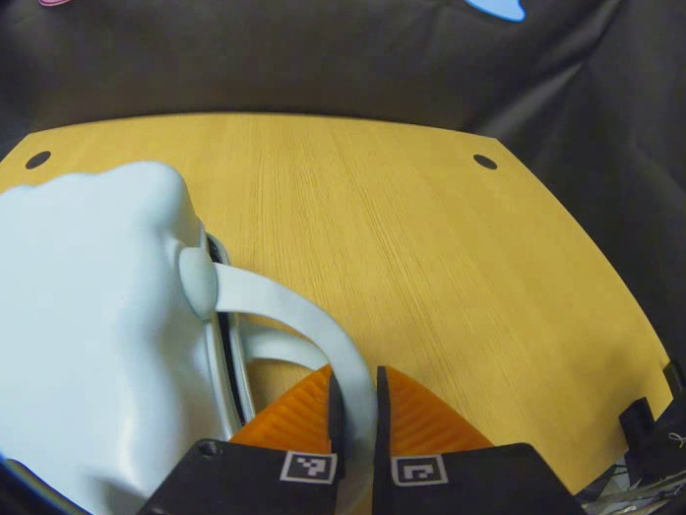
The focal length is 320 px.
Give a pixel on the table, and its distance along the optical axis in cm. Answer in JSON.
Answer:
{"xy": [407, 237], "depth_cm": 34.8}

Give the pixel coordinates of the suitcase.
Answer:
(73, 346)

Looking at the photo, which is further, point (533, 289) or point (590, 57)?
point (590, 57)

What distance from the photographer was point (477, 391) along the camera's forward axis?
0.234 m

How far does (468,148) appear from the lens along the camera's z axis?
0.560 metres

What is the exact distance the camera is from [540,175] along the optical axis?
0.673 meters

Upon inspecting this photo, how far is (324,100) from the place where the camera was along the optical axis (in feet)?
1.626

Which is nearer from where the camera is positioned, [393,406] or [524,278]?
[393,406]

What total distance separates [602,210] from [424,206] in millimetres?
724

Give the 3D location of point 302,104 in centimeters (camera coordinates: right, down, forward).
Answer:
(-7.6, -30.4, 49.3)

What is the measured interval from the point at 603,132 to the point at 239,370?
94.6 cm

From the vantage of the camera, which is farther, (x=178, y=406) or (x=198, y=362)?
(x=198, y=362)

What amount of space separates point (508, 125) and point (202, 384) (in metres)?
0.780

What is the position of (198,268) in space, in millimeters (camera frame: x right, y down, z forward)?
(-68, 6, 138)

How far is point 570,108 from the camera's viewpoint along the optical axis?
54.0 centimetres

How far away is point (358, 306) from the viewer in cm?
27.7

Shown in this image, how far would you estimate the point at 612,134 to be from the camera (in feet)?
1.792

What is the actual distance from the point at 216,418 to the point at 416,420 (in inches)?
3.54

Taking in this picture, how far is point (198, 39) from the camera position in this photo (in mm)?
333
